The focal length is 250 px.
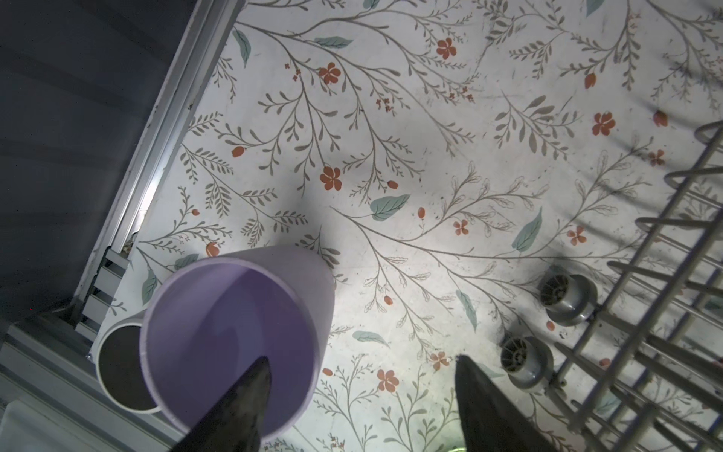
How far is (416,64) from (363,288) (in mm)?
170

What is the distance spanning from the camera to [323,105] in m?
0.201

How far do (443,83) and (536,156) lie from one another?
0.088 meters

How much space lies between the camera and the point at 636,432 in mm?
107

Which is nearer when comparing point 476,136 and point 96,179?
point 476,136

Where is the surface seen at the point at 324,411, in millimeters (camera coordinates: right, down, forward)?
(-32, 149, 218)

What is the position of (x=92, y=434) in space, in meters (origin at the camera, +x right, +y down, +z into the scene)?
(-0.254, 0.182, 0.238)

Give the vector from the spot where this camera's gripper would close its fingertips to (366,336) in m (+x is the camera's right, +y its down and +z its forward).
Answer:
(0.005, 0.035, 0.117)

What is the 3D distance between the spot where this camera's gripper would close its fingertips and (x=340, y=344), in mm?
128

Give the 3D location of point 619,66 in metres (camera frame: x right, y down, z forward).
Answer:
(0.188, -0.109, 0.184)

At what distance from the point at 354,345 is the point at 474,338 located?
0.322 feet

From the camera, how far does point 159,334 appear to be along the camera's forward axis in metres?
0.105

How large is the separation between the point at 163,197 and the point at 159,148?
0.051m

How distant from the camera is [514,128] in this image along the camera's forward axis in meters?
0.192

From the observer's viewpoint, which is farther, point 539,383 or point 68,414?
point 68,414

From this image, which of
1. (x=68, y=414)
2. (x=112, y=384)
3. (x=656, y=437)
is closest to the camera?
(x=112, y=384)

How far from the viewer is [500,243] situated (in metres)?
0.199

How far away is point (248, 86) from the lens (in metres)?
0.204

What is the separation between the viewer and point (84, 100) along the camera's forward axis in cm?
20.5

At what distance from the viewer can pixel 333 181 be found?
0.205m

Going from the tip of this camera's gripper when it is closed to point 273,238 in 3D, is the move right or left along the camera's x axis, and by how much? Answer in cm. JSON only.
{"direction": "left", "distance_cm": 7.3}

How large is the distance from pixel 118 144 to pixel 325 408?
0.982 ft

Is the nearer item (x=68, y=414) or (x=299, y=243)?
(x=299, y=243)

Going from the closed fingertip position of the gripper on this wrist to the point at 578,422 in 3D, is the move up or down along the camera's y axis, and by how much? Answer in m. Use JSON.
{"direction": "down", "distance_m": 0.042}

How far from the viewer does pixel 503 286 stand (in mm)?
201

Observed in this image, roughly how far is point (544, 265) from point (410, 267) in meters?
0.103

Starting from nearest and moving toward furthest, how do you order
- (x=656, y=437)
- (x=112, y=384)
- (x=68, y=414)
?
(x=112, y=384) < (x=656, y=437) < (x=68, y=414)
